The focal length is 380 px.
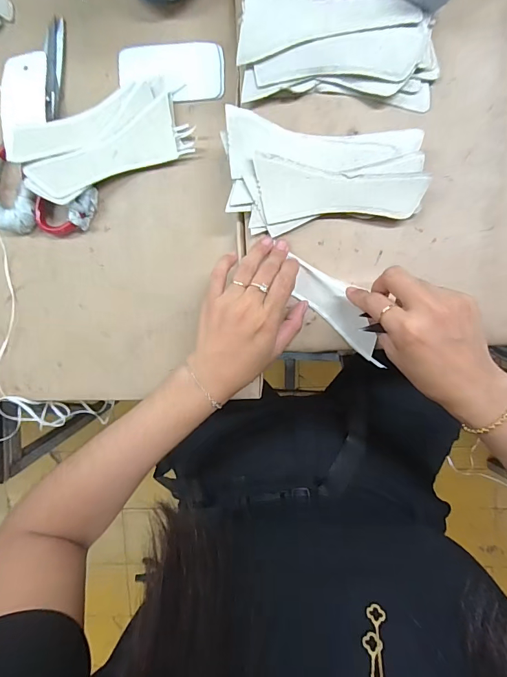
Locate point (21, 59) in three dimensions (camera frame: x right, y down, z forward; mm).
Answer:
(-238, -287, 386)

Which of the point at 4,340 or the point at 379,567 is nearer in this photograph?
the point at 379,567

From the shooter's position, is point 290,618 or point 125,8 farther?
point 125,8

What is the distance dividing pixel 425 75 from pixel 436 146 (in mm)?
61

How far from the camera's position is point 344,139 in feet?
1.104

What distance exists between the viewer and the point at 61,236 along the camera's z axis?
0.416 m

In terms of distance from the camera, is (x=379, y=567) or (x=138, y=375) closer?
(x=379, y=567)

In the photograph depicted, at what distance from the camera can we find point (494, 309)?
360 mm

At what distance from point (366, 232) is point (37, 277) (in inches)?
14.14

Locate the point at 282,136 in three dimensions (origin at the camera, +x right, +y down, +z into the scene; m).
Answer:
(0.027, -0.183, 0.340)

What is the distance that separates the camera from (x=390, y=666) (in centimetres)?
18.3

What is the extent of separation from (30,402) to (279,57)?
450 millimetres

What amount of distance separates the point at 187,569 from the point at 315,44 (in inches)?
16.31

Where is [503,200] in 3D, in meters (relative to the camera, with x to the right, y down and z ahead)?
(0.233, -0.129, 0.350)

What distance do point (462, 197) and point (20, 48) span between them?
0.477 meters

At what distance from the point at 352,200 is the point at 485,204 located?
127 mm

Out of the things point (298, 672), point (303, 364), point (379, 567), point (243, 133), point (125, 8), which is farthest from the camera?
point (303, 364)

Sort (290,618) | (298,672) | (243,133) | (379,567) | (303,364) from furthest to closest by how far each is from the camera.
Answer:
1. (303,364)
2. (243,133)
3. (379,567)
4. (290,618)
5. (298,672)

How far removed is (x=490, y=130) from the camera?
34.6cm

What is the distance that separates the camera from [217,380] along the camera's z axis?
1.087 feet

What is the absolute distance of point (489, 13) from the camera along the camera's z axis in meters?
0.337

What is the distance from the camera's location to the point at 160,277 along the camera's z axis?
0.417 m

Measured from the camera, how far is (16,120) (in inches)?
14.99
